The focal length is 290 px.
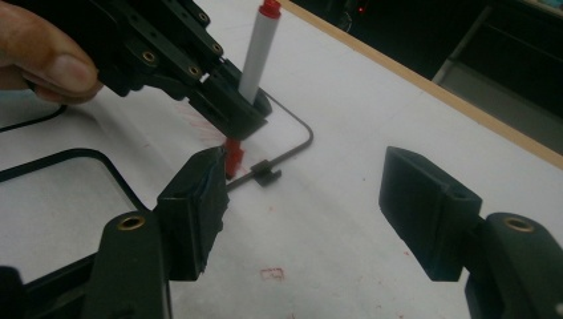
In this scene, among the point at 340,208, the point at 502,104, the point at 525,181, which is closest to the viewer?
the point at 340,208

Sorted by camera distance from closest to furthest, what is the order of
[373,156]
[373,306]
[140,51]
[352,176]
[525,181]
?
[140,51] → [373,306] → [352,176] → [373,156] → [525,181]

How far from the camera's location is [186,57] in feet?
0.47

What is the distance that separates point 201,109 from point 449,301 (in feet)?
0.64

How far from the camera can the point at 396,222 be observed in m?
0.10

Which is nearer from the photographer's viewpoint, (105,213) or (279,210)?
(105,213)

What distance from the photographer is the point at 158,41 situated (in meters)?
0.14

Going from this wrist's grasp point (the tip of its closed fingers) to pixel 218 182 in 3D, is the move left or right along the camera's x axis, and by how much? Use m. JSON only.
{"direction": "left", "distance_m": 0.029}

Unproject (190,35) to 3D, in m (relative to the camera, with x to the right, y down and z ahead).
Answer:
(-0.049, -0.069, 0.158)

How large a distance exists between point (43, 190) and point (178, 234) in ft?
0.50

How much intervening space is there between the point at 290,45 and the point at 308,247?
297mm

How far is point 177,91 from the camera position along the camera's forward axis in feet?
0.48

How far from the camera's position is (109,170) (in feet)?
0.62

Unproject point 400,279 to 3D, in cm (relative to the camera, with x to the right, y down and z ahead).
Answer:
(7.8, 7.8, 18.7)

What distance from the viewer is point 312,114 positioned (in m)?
0.29

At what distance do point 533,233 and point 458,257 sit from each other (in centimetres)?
1.8

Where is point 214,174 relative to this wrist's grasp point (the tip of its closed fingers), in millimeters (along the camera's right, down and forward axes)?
(-29, -4, -25)

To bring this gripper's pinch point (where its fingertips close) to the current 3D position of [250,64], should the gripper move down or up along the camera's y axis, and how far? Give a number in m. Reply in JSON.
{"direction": "up", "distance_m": 0.057}

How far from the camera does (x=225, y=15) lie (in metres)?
0.41

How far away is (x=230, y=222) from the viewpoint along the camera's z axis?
186 millimetres

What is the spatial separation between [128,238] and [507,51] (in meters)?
1.68

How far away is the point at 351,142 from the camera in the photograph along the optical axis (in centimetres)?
27.6

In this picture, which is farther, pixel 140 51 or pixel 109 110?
pixel 109 110

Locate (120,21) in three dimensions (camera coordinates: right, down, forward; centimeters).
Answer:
(-7.1, -6.1, 12.7)

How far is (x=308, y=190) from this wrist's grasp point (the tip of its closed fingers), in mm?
111

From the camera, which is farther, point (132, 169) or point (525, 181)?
point (525, 181)

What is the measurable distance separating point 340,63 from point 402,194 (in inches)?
13.34
